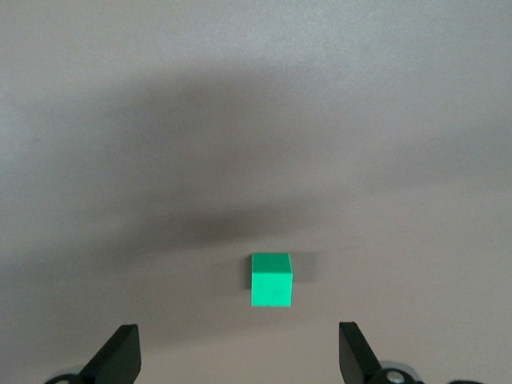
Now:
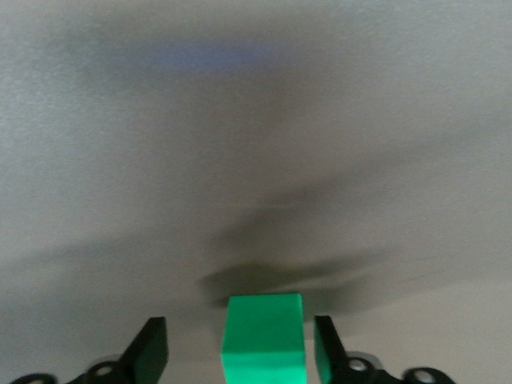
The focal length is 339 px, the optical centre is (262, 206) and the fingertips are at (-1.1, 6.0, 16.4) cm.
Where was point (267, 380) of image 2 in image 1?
[272, 291]
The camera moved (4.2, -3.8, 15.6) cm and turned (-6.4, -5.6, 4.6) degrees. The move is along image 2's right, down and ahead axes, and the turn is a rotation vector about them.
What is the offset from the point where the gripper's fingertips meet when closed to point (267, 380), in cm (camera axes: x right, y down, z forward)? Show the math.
Match in image 1: (272, 291)
Lens distortion: small
With the camera's turn undone = (272, 291) rotated by (6.4, 5.6, -4.6) degrees = (310, 250)
Parallax in y = 250 - 380 = -130 px
Pixels from centre = 250 - 206 = 44 px
Depth = (focal length * move down - pixels from centre * move ahead) / parallax = (339 * (-3.8) - 44 * 15.6) / (-130) = (-1288.2 - 686.4) / (-130) = -1974.6 / (-130) = 15.2 cm
Right of the camera = (x - centre x) * depth / focal length = (267 - 262) * 15.2 / 339 = 0.2 cm
Down from the camera = (y - centre y) * depth / focal length = (380 - 206) * 15.2 / 339 = 7.8 cm
From the fingertips = (right, down, depth) - fingertips = (0.2, 7.8, 15.2) - (-1.1, 6.0, 16.4) = (1.3, 1.8, -1.2) cm
Between the fingers? maybe
